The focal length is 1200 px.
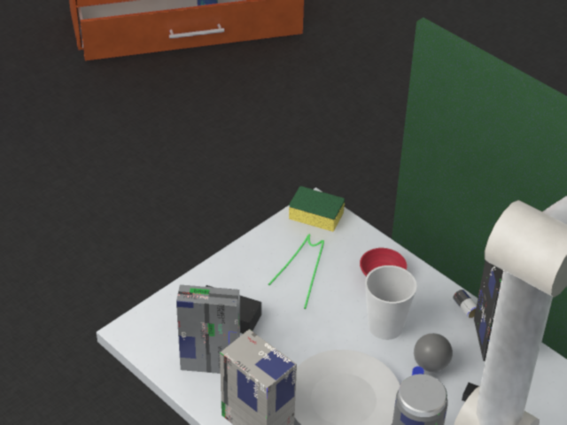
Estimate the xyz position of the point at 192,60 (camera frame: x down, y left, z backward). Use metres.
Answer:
(-0.471, 0.282, -3.709)

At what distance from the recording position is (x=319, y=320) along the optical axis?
7.004 ft

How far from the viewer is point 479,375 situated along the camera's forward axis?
2.050 metres

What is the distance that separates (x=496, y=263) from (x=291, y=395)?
20.04 inches

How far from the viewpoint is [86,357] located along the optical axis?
9.323ft

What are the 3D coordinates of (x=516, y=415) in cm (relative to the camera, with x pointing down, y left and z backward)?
(29.2, -33.6, -171.8)

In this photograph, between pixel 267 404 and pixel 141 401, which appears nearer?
pixel 267 404

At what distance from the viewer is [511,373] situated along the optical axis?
164.2cm

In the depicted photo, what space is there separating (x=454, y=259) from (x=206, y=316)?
86.5 centimetres

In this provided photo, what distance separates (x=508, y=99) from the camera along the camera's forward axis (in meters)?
2.282

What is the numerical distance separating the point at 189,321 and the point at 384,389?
13.79 inches

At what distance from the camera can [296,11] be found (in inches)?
147.46

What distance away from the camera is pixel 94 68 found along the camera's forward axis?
3669 millimetres

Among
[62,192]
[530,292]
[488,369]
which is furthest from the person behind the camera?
[62,192]

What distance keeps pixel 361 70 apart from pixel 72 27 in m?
0.937

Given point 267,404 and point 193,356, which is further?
point 193,356

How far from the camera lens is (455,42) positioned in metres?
2.313
